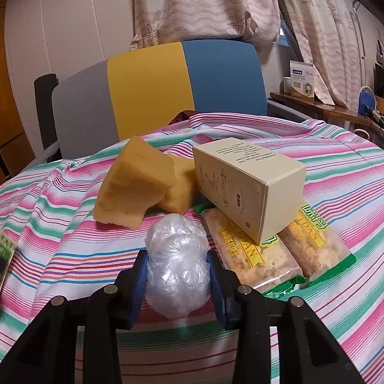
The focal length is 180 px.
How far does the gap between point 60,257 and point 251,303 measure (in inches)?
6.84

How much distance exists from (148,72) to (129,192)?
2.610 ft

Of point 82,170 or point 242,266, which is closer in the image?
point 242,266

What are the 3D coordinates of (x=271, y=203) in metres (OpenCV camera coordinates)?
(0.052, 0.006, 0.110)

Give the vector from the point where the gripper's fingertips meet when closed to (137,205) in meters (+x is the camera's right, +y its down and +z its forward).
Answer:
(-0.042, -0.034, 0.041)

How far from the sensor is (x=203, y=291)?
9.1 centimetres

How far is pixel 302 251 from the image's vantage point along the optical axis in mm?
120

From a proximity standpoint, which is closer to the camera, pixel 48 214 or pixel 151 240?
pixel 151 240

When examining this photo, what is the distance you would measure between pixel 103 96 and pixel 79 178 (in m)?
0.65

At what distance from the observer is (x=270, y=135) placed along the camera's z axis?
39.1cm

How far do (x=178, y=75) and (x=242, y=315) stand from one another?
880mm

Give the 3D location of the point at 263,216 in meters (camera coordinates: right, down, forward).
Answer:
(0.048, 0.015, 0.114)

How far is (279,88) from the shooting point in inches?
40.38

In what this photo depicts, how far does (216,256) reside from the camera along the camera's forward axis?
108mm

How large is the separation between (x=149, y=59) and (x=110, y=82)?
0.21m

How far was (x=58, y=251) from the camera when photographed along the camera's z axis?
143 millimetres

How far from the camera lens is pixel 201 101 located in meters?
0.77

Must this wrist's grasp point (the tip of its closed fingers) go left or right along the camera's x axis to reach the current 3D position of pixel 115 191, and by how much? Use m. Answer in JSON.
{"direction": "left", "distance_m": 0.055}

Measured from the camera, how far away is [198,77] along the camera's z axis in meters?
0.72

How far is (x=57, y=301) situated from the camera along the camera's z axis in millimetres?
54

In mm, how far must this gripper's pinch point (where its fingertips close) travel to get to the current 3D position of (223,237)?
42

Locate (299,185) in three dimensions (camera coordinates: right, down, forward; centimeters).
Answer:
(8.1, -0.6, 12.0)

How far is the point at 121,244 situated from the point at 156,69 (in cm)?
82.8

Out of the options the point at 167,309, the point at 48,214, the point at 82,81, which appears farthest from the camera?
the point at 82,81

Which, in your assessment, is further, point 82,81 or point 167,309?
point 82,81

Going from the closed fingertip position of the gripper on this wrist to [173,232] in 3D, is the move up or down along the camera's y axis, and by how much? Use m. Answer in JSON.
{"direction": "up", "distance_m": 0.020}

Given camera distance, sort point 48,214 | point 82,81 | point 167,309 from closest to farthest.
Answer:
point 167,309
point 48,214
point 82,81
